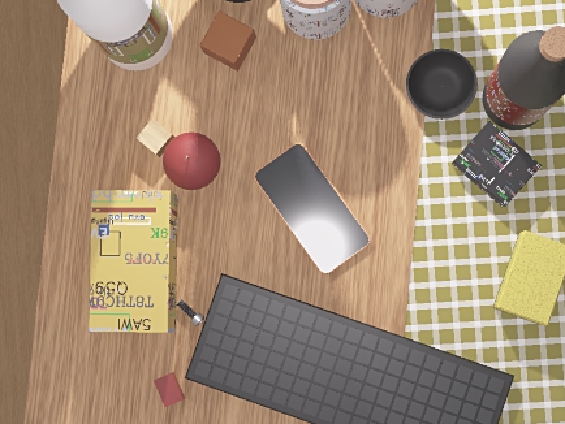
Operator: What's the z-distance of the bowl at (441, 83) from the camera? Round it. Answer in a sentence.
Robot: The bowl at (441, 83) appears at a camera distance of 1.4 m.
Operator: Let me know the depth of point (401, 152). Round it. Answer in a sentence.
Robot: In this image, the depth of point (401, 152) is roughly 1.4 m.
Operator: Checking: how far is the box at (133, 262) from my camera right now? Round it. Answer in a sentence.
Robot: The box at (133, 262) lies at roughly 1.4 m from the camera.
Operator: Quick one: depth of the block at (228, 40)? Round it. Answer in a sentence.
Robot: In camera coordinates, the block at (228, 40) has a depth of 1.4 m.
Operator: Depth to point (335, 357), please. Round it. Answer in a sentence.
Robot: Looking through the camera, point (335, 357) is about 1.4 m away.
